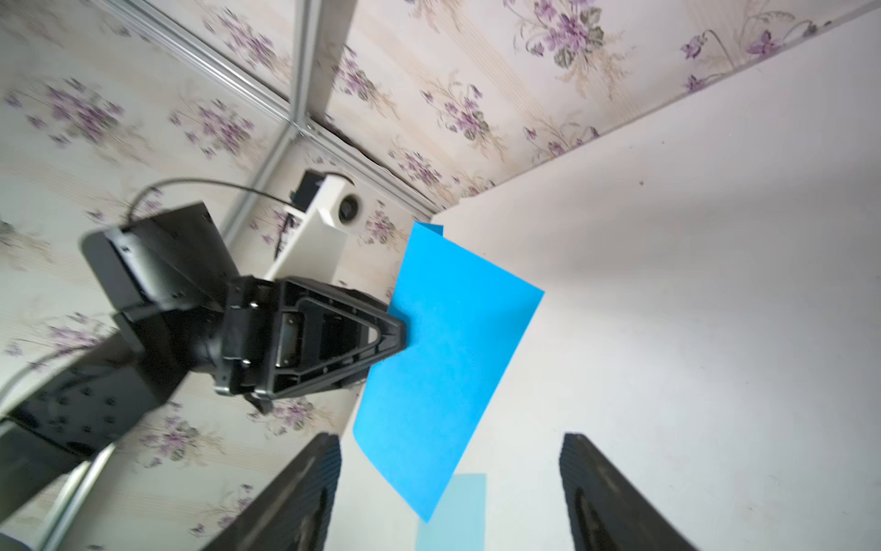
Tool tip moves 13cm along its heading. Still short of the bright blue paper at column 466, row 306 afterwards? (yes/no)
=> no
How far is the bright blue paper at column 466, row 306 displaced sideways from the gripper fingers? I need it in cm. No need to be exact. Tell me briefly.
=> For the bright blue paper at column 466, row 306: 1cm right.
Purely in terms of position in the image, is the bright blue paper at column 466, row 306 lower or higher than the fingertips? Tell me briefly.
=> In the image, the bright blue paper at column 466, row 306 appears higher than the fingertips.
